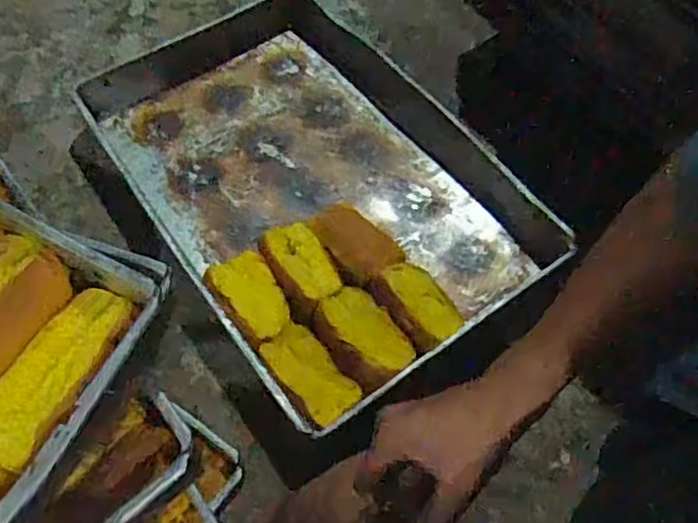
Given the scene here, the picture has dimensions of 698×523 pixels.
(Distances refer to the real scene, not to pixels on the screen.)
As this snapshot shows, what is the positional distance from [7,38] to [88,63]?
0.540ft

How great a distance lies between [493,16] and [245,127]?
0.439 metres

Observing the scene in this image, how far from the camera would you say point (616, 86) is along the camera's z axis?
63.9 centimetres

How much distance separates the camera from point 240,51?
1003 millimetres

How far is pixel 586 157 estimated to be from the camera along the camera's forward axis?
2.388 ft

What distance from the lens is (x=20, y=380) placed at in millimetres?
377

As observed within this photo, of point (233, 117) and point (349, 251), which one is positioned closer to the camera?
point (349, 251)

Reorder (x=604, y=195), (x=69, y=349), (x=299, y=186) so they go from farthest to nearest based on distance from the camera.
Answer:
1. (x=299, y=186)
2. (x=604, y=195)
3. (x=69, y=349)

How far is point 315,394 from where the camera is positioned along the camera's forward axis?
686 millimetres

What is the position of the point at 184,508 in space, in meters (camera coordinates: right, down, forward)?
(-0.132, 0.198, 0.506)

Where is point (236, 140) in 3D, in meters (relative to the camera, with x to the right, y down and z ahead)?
(-0.160, -0.172, 0.896)

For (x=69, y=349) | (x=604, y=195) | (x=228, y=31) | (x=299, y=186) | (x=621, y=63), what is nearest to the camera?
(x=69, y=349)

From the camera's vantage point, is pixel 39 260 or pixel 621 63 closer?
pixel 39 260

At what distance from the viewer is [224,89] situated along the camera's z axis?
93.5cm

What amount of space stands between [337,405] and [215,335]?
0.172m

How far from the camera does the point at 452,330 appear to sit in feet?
2.434

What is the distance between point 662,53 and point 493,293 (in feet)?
1.039

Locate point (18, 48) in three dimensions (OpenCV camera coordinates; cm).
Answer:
(-54.7, -35.3, 103.0)

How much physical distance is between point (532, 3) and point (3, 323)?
1.569ft

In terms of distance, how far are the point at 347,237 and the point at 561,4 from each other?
36.4 cm

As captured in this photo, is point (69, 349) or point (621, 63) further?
point (621, 63)

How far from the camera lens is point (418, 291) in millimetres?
768

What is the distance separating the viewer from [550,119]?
690mm
